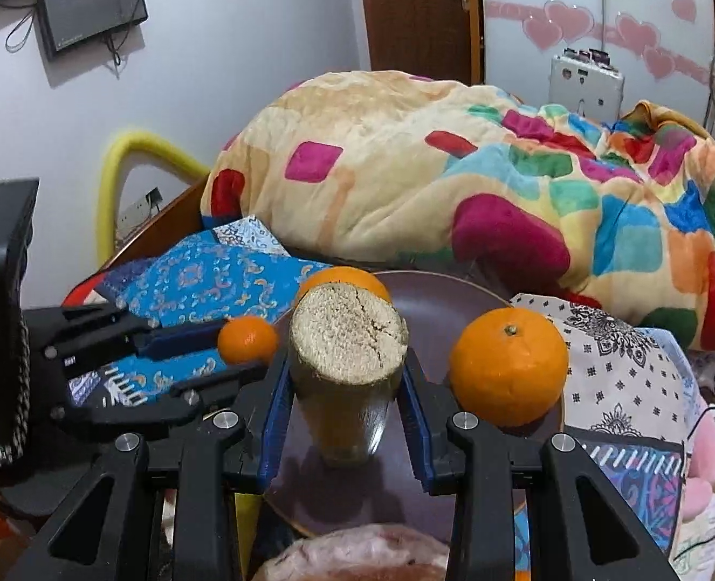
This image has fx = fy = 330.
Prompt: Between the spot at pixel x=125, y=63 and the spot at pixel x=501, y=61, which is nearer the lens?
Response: The spot at pixel x=125, y=63

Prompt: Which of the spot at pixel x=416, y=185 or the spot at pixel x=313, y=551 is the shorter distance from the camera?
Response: The spot at pixel x=313, y=551

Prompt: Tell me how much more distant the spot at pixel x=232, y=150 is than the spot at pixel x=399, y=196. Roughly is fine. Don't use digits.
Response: Seventeen centimetres

